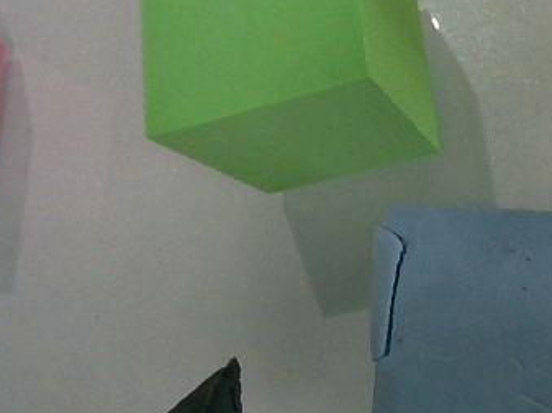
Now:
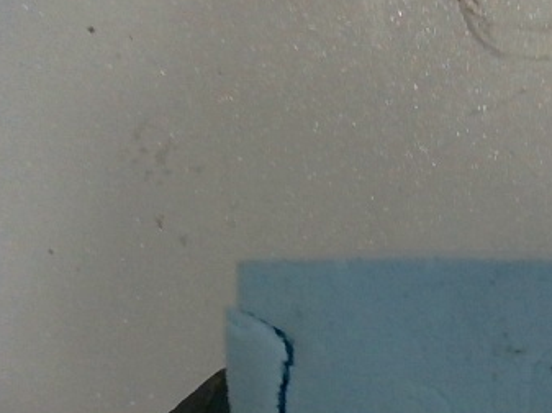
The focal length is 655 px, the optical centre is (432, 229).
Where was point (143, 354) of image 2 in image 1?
out of view
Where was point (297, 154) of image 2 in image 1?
out of view
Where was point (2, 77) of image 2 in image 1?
out of view
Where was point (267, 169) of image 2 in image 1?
out of view
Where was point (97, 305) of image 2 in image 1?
out of view
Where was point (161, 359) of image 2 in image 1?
out of view
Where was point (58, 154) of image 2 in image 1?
out of view
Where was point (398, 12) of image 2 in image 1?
out of view
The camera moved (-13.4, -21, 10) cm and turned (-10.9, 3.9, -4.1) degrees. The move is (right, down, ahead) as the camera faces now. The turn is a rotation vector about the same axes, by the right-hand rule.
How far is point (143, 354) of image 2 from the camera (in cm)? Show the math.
Match in image 1: out of view, so can't triangulate
Depth ≈ 14.0 cm
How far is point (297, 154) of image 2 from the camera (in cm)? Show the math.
Match in image 1: out of view, so can't triangulate
Depth ≈ 13.5 cm
